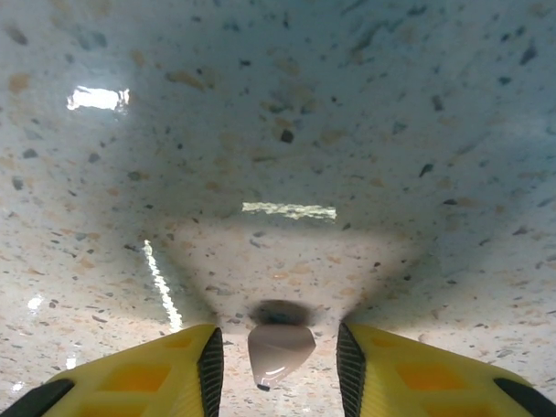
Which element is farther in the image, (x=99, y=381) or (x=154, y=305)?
(x=154, y=305)

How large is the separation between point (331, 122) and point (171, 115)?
22 millimetres

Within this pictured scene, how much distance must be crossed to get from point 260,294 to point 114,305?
3.7 cm

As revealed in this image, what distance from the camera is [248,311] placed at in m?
0.087

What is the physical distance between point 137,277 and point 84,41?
51mm

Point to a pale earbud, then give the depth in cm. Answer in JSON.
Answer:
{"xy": [278, 349], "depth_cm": 8.3}

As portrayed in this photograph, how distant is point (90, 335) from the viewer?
0.101m

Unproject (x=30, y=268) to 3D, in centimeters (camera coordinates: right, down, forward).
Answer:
(-5.4, 1.3, 7.7)

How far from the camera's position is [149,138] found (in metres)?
0.052

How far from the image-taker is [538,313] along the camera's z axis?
0.084 metres

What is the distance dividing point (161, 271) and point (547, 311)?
0.291ft

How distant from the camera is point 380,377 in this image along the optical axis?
63mm

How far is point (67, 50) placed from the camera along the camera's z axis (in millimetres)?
43

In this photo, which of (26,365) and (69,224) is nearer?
(69,224)

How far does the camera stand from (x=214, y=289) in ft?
0.265

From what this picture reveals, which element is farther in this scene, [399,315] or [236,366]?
[236,366]

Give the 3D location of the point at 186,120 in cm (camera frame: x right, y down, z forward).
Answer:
(-1.3, -1.2, 5.0)

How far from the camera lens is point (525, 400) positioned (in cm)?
5.6
